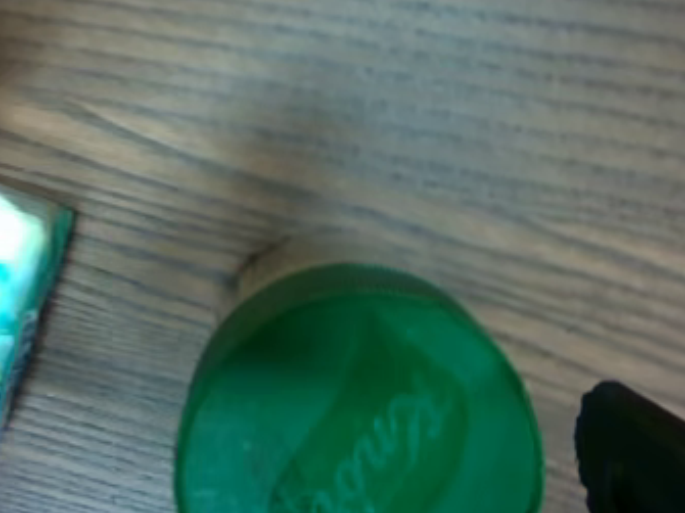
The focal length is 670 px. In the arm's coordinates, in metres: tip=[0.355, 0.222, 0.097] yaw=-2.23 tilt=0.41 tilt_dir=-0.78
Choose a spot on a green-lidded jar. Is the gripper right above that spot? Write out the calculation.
Green-lidded jar: at (360, 438)
Spot straight below the gripper: (297, 380)
Error right in the picture ≈ 0.010 m
Error up in the picture ≈ -0.010 m
Picture right, in the arm's axes = (cos(yaw), sin(yaw)) = (cos(-2.23), sin(-2.23)) = (-0.612, -0.790)
Picture up, in the arm's axes = (-sin(yaw), cos(yaw)) = (0.790, -0.612)
Move = error right × picture right + error up × picture up = 0.010 × (-0.612, -0.790) + (-0.010) × (0.790, -0.612) = (-0.014, -0.002) m
Goal = tip + move = (0.355, 0.222) + (-0.014, -0.002) = (0.341, 0.220) m
Length of the move = √((-0.014)² + (-0.002)²) = 0.014 m
Lined up (within 0.02 m)? 0.014 < 0.02, so yes
